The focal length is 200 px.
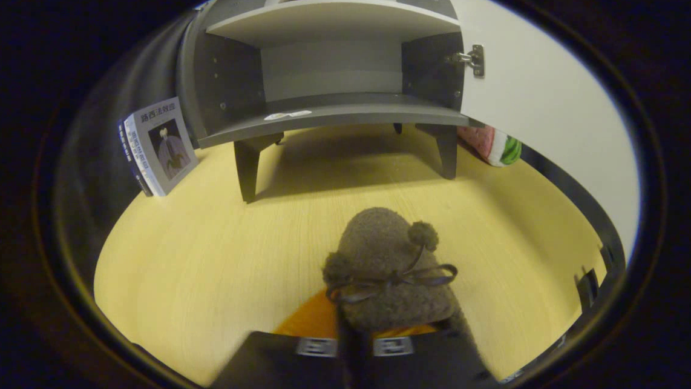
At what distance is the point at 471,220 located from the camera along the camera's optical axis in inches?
8.34

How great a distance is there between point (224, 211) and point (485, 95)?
381 mm

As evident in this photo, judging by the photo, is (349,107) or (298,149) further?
(298,149)

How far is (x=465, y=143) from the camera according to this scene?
1.414 ft

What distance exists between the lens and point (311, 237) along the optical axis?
206 mm

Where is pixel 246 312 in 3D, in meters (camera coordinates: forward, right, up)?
(0.131, -0.091, -0.118)

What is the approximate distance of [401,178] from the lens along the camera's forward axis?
0.964ft

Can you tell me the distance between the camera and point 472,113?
0.623 feet

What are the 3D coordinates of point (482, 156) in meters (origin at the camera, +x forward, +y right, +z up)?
(0.338, 0.285, 0.098)

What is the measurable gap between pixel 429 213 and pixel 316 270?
0.502ft

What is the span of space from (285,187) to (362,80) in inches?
13.44

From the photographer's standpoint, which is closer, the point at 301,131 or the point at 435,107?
the point at 435,107

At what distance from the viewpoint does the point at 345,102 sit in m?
0.265

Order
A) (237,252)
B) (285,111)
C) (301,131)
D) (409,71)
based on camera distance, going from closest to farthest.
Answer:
(237,252) → (285,111) → (409,71) → (301,131)

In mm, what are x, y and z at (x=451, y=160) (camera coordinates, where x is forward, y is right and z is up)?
(274, 164, 64)

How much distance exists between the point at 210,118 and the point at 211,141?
37 mm

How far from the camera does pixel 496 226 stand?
20.0cm

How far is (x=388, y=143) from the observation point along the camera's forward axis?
409mm

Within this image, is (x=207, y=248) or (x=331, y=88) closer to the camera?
(x=207, y=248)

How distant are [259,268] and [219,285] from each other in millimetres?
52

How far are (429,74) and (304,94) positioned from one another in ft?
0.905

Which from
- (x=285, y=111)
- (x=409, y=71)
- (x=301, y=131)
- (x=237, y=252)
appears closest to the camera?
(x=237, y=252)

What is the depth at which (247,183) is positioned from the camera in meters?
0.261
